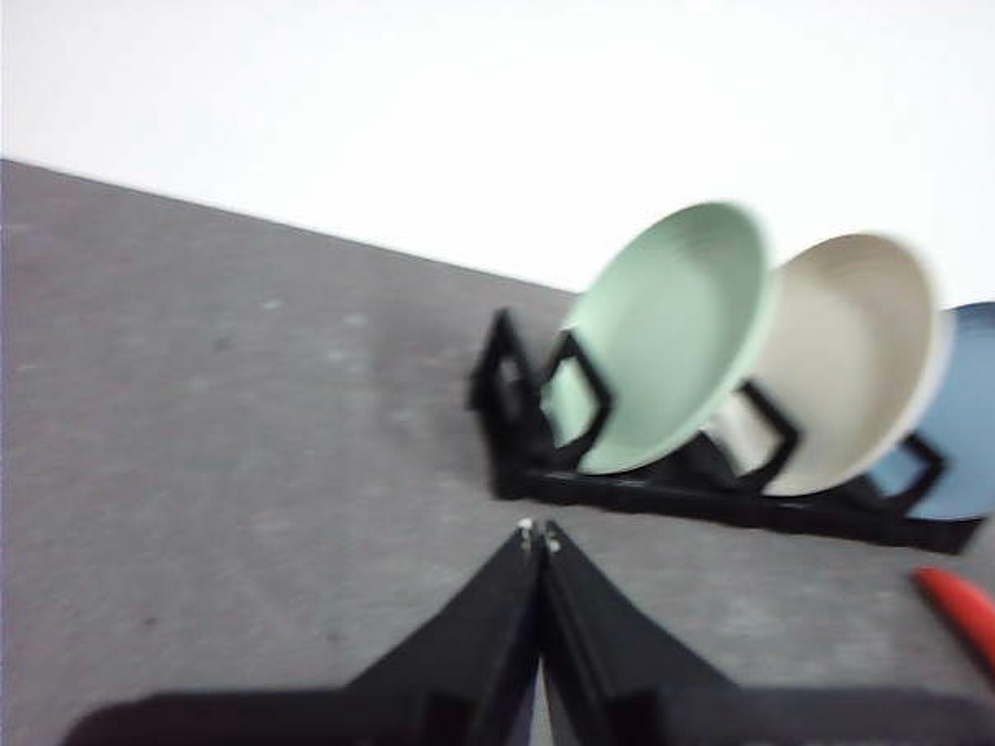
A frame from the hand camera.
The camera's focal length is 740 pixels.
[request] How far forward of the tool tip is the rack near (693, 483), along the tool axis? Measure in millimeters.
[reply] ~364 mm
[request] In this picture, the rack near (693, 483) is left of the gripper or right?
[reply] right
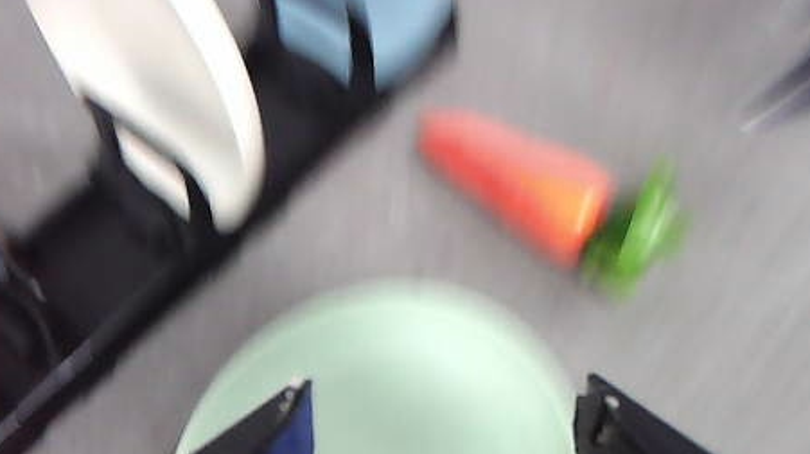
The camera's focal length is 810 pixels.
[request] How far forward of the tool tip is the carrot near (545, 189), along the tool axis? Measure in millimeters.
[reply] ~317 mm
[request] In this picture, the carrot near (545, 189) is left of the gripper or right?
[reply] right
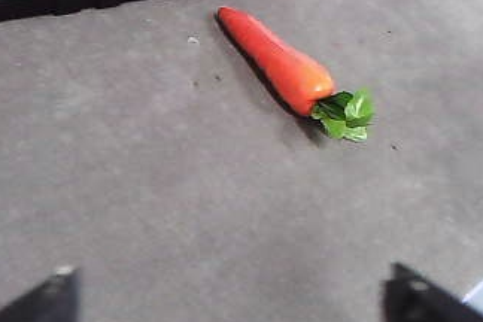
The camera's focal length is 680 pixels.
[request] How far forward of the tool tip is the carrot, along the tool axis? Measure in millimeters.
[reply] ~419 mm
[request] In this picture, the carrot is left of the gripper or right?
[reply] right
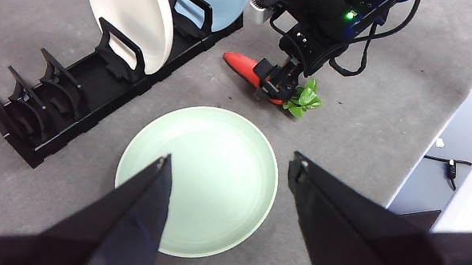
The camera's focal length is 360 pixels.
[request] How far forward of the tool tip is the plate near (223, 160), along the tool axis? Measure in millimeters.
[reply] ~307 mm
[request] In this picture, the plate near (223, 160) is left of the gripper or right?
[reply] left
